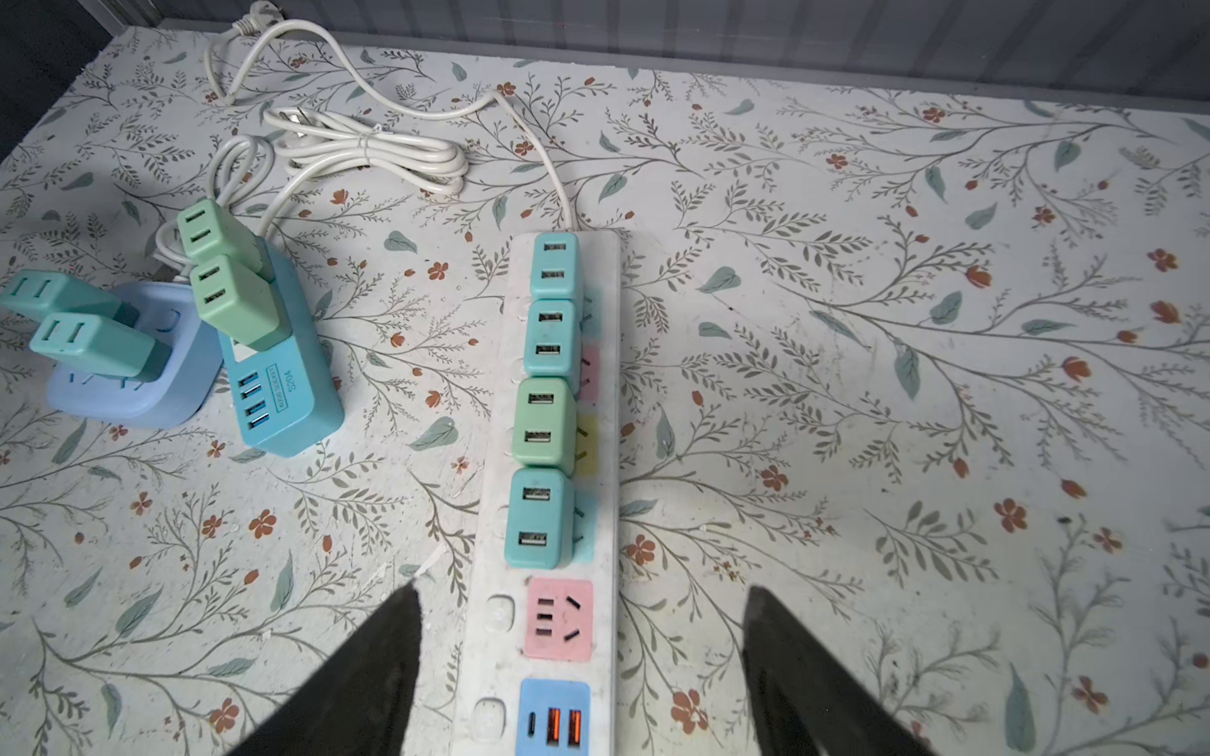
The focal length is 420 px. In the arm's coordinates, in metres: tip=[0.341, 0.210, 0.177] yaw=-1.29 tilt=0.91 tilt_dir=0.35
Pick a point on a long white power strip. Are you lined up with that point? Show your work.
Long white power strip: at (487, 569)
Where the gripper would land if lowered vertically: (603, 593)
Error right in the image ≈ -0.062 m
Error up in the image ≈ 0.012 m
Image right, in the arm's axes = (cos(yaw), sin(yaw)) = (cos(-1.29), sin(-1.29)) = (0.277, -0.961)
Image up, in the arm's axes = (-sin(yaw), cos(yaw)) = (0.961, 0.277)
Move = error right × image right + error up × image up = -0.062 × (0.277, -0.961) + 0.012 × (0.961, 0.277) = (-0.006, 0.063) m
Goal = tip + move = (0.341, 0.210) + (-0.006, 0.063) = (0.335, 0.273) m
Length of the move = √((-0.006)² + 0.063²) = 0.063 m
Lined up (within 0.02 m)? 0.063 ≥ 0.02, so no
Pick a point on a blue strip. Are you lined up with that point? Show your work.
Blue strip: at (281, 399)
Where the gripper would land if lowered vertically: (603, 593)
Error right in the image ≈ -0.203 m
Error up in the image ≈ 0.107 m
Image right, in the arm's axes = (cos(yaw), sin(yaw)) = (cos(-1.29), sin(-1.29)) = (0.277, -0.961)
Image up, in the arm's axes = (-sin(yaw), cos(yaw)) = (0.961, 0.277)
Move = error right × image right + error up × image up = -0.203 × (0.277, -0.961) + 0.107 × (0.961, 0.277) = (0.047, 0.225) m
Goal = tip + move = (0.341, 0.210) + (0.047, 0.225) = (0.388, 0.435) m
Length of the move = √(0.047² + 0.225²) = 0.230 m
Lined up (within 0.02 m)? 0.230 ≥ 0.02, so no
